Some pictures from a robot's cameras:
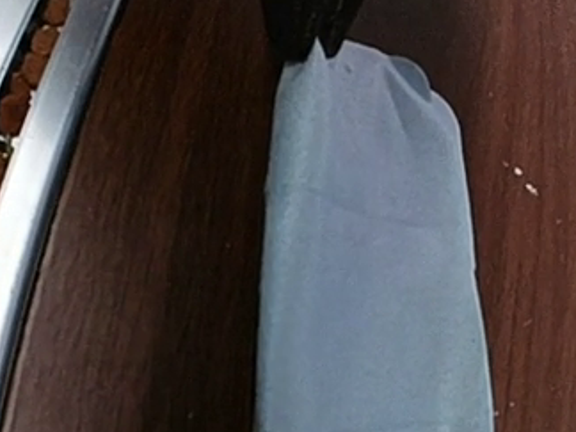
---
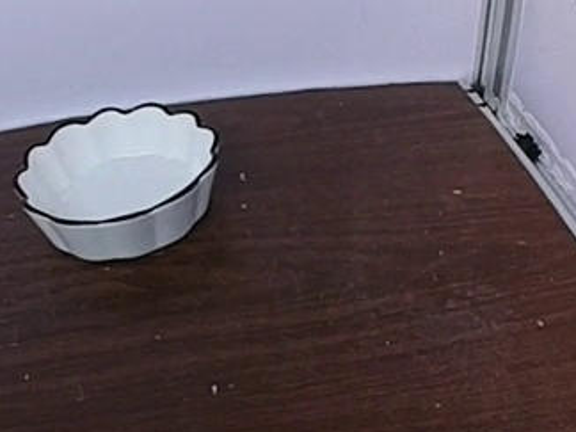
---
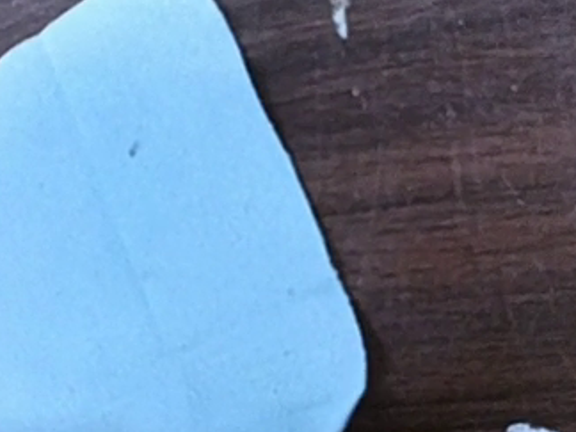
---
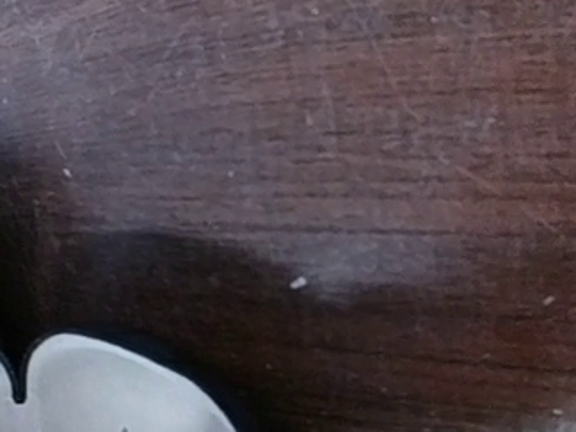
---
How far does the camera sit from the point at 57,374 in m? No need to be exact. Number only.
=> 0.12
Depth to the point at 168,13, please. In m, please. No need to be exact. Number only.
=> 0.10
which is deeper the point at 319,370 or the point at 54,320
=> point at 54,320
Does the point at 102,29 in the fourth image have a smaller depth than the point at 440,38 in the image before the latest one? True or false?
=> False
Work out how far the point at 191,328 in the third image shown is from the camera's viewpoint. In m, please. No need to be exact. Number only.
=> 0.09
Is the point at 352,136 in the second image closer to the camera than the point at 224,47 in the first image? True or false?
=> False
